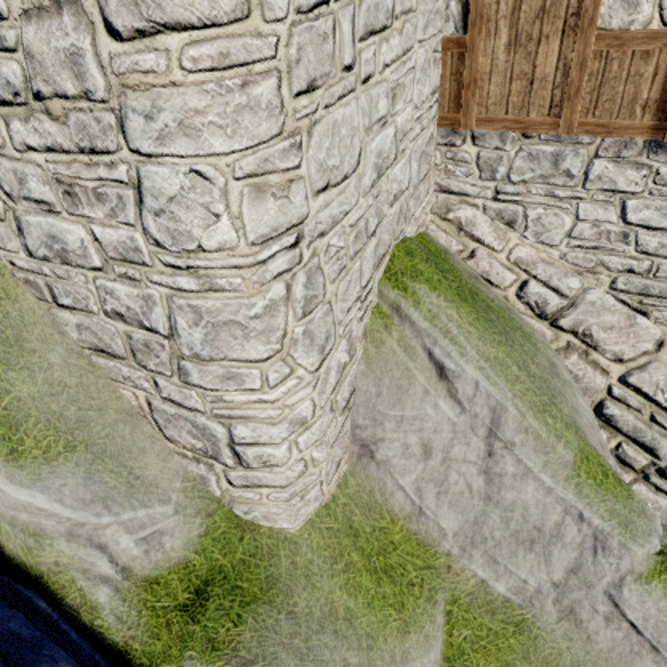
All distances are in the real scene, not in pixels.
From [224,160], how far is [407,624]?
462cm

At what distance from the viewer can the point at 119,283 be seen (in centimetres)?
348

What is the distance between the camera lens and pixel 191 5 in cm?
216

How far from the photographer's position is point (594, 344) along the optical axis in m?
6.78

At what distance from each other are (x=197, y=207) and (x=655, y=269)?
18.0ft

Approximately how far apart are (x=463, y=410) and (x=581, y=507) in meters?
1.32

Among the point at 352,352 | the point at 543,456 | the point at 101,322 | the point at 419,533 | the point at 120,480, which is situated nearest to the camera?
the point at 101,322

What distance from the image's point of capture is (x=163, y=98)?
2.43m

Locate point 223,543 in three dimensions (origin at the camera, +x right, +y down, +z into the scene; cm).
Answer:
(-101, 184, 475)

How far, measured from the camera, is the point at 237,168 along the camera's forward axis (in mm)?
2702

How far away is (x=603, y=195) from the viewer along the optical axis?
19.1 ft

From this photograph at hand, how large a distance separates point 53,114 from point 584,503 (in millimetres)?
5410

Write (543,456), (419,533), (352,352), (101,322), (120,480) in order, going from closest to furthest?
(101,322) < (120,480) < (352,352) < (543,456) < (419,533)

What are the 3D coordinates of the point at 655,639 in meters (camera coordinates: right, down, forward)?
(2.83, 2.68, 5.33)

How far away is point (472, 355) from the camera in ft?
16.9

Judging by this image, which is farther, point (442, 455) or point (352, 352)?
point (442, 455)

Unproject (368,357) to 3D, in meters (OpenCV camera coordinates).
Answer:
(0.32, 0.21, 5.17)

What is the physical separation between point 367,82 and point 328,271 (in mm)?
1449

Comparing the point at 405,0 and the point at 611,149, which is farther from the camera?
the point at 611,149

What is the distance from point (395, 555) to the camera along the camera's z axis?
5.45 m

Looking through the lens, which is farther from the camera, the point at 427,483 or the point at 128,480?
the point at 427,483

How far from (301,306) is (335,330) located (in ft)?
2.38

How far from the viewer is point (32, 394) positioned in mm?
4030
